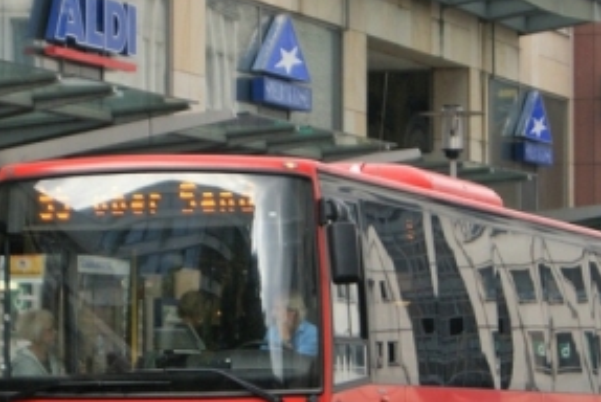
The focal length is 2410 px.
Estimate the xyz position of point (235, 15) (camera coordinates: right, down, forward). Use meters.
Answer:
(-0.94, -2.68, 34.90)

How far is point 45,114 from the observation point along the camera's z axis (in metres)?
26.6

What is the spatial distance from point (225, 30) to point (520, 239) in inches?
583

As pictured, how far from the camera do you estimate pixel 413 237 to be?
17.6 metres

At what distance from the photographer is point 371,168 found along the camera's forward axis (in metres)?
17.8

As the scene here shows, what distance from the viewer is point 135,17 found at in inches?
1253

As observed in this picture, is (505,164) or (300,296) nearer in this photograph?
(300,296)

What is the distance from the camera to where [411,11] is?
1615 inches

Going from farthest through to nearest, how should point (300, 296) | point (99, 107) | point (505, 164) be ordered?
point (505, 164)
point (99, 107)
point (300, 296)

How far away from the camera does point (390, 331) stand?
16.8 metres

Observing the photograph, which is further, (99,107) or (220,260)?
(99,107)

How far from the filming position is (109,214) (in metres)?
15.9

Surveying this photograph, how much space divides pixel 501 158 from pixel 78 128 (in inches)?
759

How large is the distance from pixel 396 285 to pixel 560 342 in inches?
173

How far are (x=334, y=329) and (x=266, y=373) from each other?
0.55 meters

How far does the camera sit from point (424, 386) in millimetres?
17415

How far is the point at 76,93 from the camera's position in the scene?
25198 mm

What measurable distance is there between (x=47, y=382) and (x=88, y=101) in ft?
33.7

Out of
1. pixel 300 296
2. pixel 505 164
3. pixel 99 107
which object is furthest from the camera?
pixel 505 164

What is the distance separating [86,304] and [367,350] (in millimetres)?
1975

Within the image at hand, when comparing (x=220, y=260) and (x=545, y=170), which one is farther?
(x=545, y=170)

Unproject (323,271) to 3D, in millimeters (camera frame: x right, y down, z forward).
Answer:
(150, 456, 15674)

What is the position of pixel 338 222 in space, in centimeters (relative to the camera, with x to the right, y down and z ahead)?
(25, 14, 1569)
